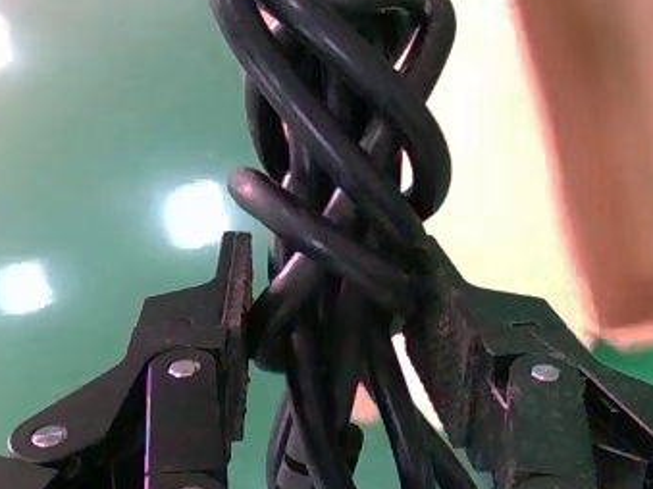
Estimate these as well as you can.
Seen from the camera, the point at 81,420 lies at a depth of 11.2cm.
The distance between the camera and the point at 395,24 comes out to 14.9cm.
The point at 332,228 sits 14.8cm from the camera.
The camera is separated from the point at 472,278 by 47.6cm.
